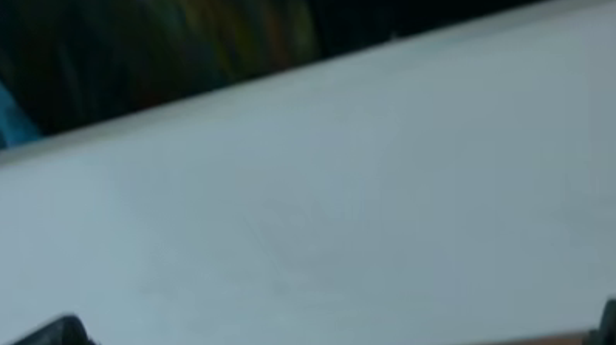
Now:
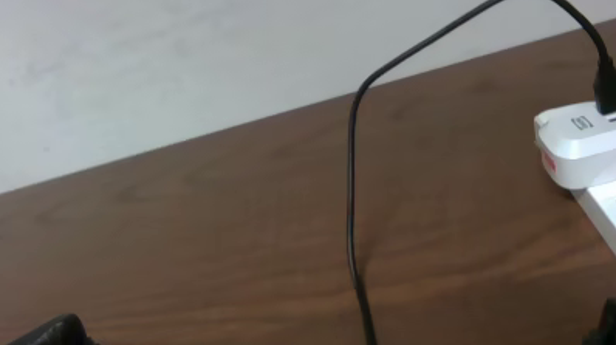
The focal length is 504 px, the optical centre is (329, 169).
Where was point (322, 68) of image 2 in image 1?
[414, 322]
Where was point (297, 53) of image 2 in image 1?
[391, 305]
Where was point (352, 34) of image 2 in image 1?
[445, 295]
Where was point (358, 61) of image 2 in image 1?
[449, 319]
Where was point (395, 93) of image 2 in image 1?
out of view
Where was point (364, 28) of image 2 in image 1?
[458, 291]
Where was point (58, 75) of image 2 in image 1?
[170, 294]
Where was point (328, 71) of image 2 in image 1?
[419, 326]
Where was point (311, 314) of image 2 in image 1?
out of view
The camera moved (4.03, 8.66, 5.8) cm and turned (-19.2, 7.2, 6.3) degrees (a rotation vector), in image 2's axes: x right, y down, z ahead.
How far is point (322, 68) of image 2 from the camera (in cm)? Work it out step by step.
Match in image 1: (414, 322)
Lens distortion: small
Without the rotation = (414, 322) rotated by (19.2, -7.2, -6.3) degrees = (354, 142)
Disparity in y = 142 - 68 = 74 px
Pixels from centre = 142 - 169 = -27 px
Depth = (focal length · move down - pixels from centre · move ahead) / disparity = (504 · 8.66 - (-27) · 5.8) / 74 = (4364.64 - (-156.6)) / 74 = 4521.24 / 74 = 61.1 cm
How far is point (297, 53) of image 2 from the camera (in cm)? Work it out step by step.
Match in image 1: (391, 305)
Lens distortion: small
Without the rotation = (391, 305) rotated by (19.2, -7.2, -6.3) degrees = (331, 129)
Disparity in y = 129 - 53 = 76 px
Pixels from centre = 129 - 169 = -40 px
Depth = (focal length · move down - pixels from centre · move ahead) / disparity = (504 · 8.66 - (-40) · 5.8) / 76 = (4364.64 - (-232)) / 76 = 4596.64 / 76 = 60.5 cm
